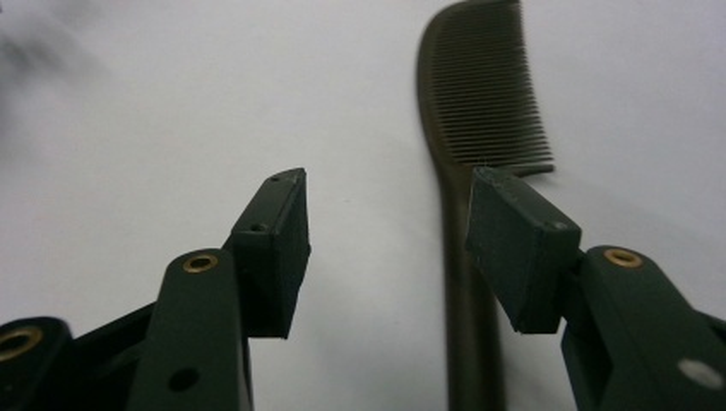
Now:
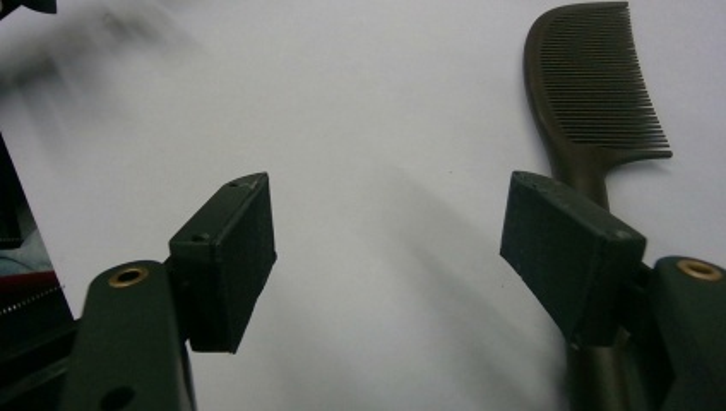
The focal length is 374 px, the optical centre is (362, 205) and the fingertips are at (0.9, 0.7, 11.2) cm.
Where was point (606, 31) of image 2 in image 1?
[496, 28]
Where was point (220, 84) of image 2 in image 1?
[125, 116]
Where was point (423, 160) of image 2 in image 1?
[322, 189]
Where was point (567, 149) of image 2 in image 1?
[453, 173]
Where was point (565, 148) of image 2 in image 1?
[451, 171]
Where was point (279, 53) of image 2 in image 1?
[183, 77]
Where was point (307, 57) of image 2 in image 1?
[209, 79]
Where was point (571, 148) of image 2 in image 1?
[456, 171]
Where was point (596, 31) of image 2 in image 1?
[486, 29]
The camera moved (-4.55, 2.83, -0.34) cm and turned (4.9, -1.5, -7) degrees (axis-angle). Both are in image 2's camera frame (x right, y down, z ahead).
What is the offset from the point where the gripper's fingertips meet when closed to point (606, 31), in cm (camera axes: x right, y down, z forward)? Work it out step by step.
Same point in image 1: (496, 28)
Lens distortion: small
Without the rotation = (496, 28) rotated by (-4.9, 1.5, 7) degrees = (521, 82)
Shift in x = 521 - 606 = -85 px
Pixels from centre = 521 - 362 = 159 px
Depth = (focal length × move right - pixels from centre × move ahead) / shift = (374 × (-4.55) - 159 × (-0.34)) / (-85) = (-1701.7 - (-54.06)) / (-85) = -1647.64 / (-85) = 19.4 cm
Right of the camera ≈ 12.9 cm
Down from the camera ≈ -9.1 cm
From the fingertips = (right, down, depth) - fingertips = (12.9, -9.1, 19.4) - (0.9, 0.7, 11.2) = (12.0, -9.8, 8.2) cm
If I closed now, would that point be between the fingertips? no
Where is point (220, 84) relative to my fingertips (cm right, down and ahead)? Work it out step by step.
Same point in image 1: (125, 116)
Lens distortion: small
Without the rotation = (125, 116) rotated by (-4.9, 1.5, 7) degrees = (153, 124)
Shift in x = 153 - 220 = -67 px
Pixels from centre = 153 - 362 = -209 px
Depth = (focal length × move right - pixels from centre × move ahead) / shift = (374 × (-4.55) - (-209) × (-0.34)) / (-67) = (-1701.7 - 71.06) / (-67) = -1772.76 / (-67) = 26.5 cm
Right of the camera = (x - centre x) × depth / focal length = (220 - 362) × 26.5 / 374 = -10.1 cm
Down from the camera = (y - centre y) × depth / focal length = (84 - 205) × 26.5 / 374 = -8.6 cm
From the fingertips = (right, down, depth) - fingertips = (-10.1, -8.6, 26.5) - (0.9, 0.7, 11.2) = (-11.0, -9.3, 15.3) cm
If I closed now, would that point be between the fingertips? no
